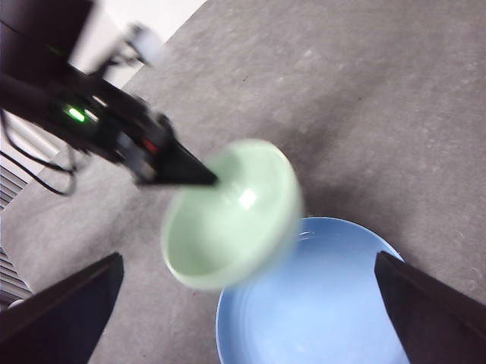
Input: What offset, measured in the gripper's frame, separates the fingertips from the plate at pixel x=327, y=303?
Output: Move 7.9 cm right, 16.9 cm down and 17.4 cm forward.
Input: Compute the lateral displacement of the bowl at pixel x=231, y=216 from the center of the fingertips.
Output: I'd say 1.8 cm left.
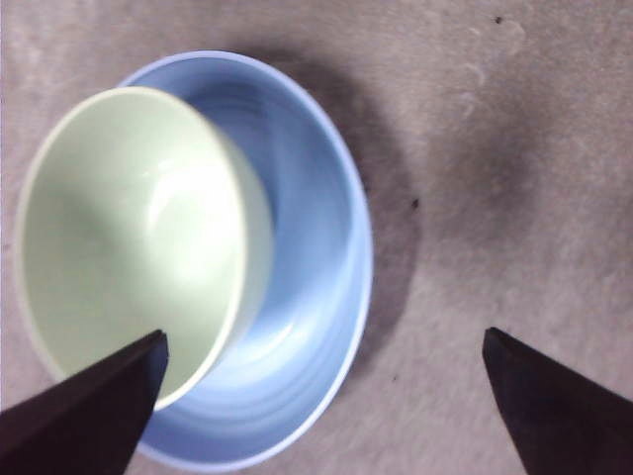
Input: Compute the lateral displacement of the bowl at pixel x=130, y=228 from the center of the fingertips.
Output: I'd say 11.2 cm left.
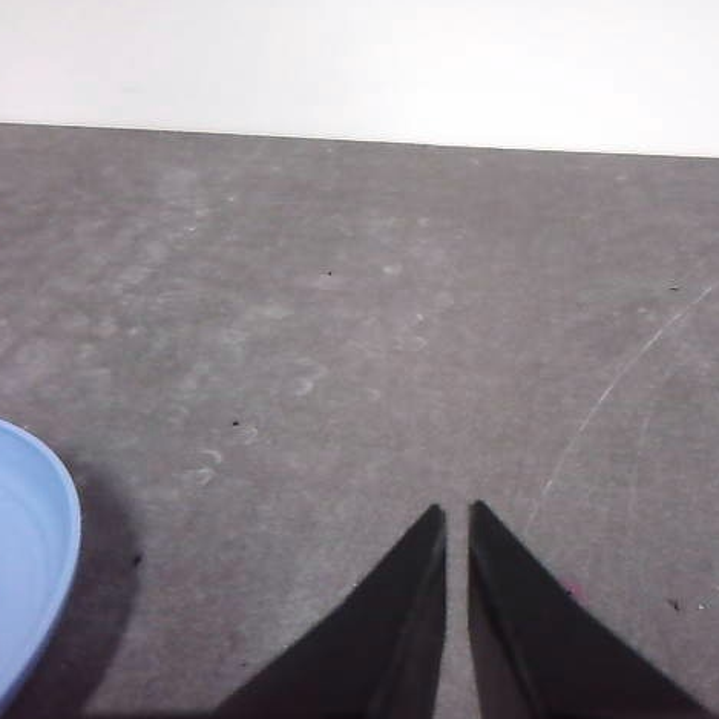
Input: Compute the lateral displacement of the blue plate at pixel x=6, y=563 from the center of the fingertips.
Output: I'd say 16.3 cm left.
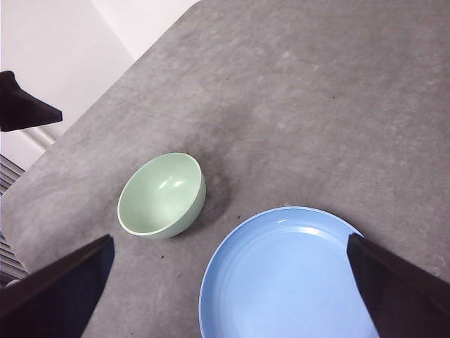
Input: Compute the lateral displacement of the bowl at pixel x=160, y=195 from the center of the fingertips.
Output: I'd say 11.6 cm left.
